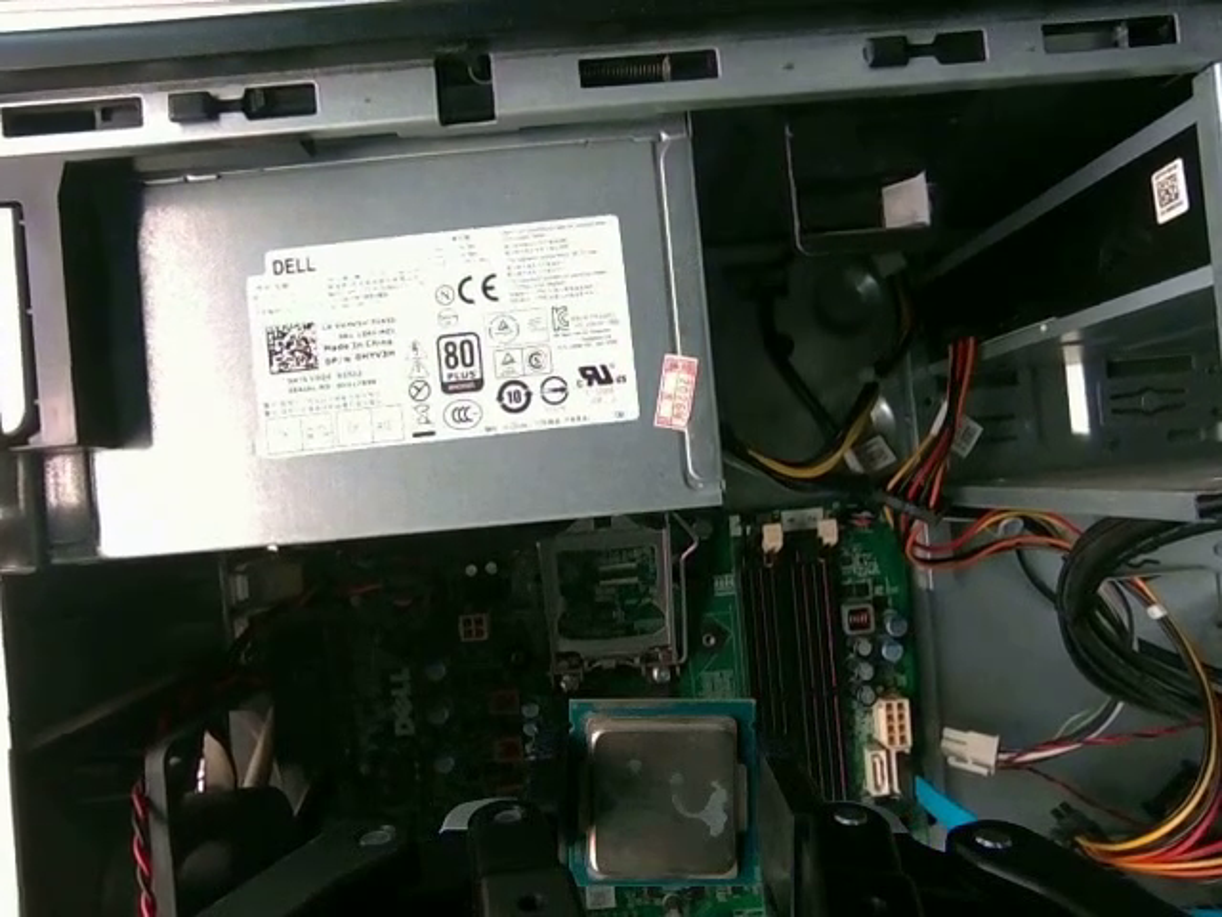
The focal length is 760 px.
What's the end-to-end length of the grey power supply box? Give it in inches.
4.5

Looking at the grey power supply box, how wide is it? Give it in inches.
3.1

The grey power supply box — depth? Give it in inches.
6.1

